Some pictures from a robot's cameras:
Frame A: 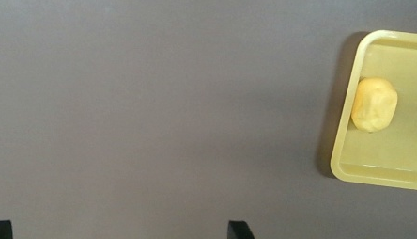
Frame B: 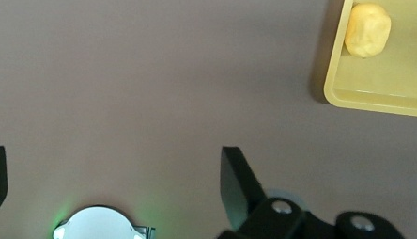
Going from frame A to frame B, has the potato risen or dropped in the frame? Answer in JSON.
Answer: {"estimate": "risen"}
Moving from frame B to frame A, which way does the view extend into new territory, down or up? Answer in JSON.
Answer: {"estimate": "up"}
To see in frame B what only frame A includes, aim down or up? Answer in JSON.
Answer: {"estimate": "up"}
